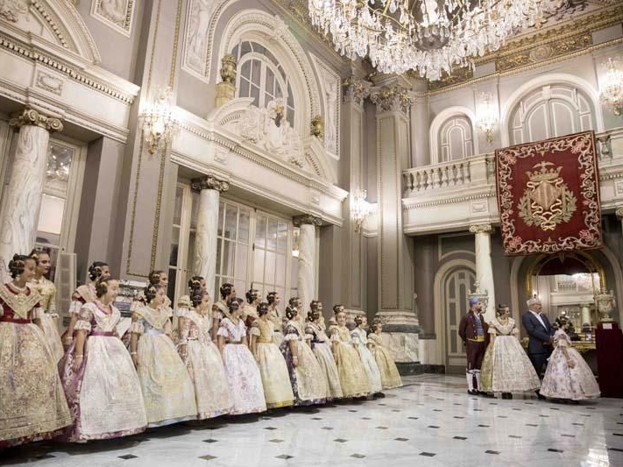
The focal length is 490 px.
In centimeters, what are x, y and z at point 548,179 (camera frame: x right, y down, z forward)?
(486, -111, 1009)

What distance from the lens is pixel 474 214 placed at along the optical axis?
35.0 feet

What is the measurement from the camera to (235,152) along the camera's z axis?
8046 millimetres

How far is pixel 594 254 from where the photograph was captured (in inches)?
410

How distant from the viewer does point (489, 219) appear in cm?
1049

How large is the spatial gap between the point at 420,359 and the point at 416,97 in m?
6.57

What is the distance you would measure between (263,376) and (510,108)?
943cm

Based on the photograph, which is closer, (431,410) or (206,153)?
(431,410)

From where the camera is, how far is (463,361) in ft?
37.6

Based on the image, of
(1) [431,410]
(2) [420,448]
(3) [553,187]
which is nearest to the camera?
(2) [420,448]

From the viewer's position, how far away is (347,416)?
211 inches

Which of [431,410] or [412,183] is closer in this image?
[431,410]

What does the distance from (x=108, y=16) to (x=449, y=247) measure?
8.91 m

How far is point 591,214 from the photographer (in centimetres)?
946

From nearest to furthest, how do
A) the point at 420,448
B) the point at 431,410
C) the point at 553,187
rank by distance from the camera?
the point at 420,448, the point at 431,410, the point at 553,187

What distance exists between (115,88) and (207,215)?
7.25 ft

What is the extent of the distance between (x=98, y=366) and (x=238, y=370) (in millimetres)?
1683

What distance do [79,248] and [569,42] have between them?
11.1m

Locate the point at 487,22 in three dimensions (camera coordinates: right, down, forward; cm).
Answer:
(245, -294, 682)

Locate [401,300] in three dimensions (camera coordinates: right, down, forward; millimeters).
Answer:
(1979, 1463, 10724)

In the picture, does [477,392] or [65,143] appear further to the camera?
[477,392]

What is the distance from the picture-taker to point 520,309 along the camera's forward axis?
11.1m

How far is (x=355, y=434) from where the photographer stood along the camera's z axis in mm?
4396
